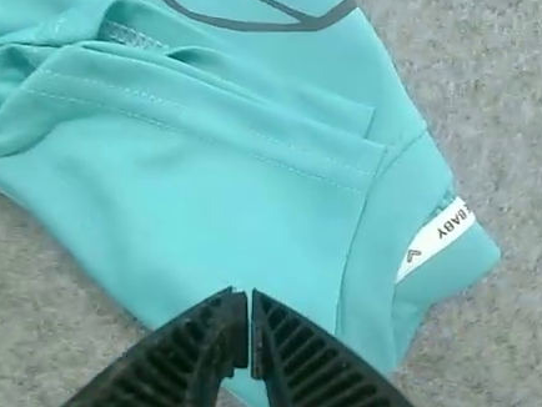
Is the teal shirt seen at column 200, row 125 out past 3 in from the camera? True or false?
true
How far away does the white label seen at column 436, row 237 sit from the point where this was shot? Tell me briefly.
About 7.5 in from the camera.
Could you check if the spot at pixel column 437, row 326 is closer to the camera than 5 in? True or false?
false
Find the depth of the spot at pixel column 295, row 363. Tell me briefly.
Estimated at 4.2 in.
